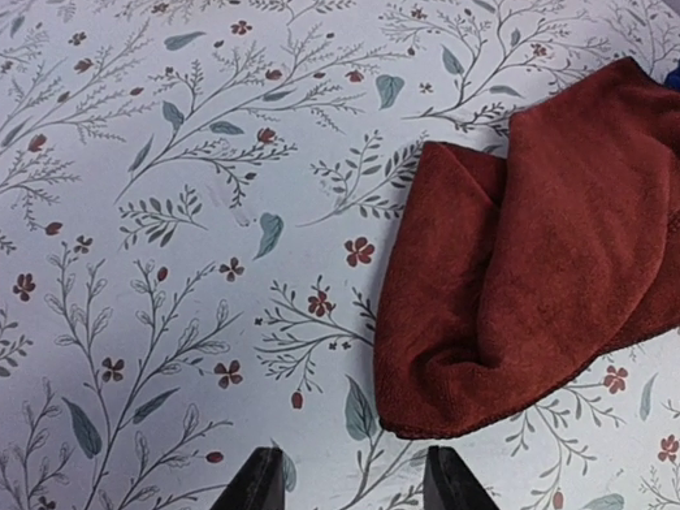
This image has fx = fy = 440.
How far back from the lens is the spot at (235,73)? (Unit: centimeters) 28.0 cm
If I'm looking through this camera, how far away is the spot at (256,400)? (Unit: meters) 0.204 m
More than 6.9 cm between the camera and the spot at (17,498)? yep
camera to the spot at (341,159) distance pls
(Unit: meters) 0.258 m
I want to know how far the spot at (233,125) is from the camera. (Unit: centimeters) 26.3 cm
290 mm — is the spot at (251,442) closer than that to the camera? yep
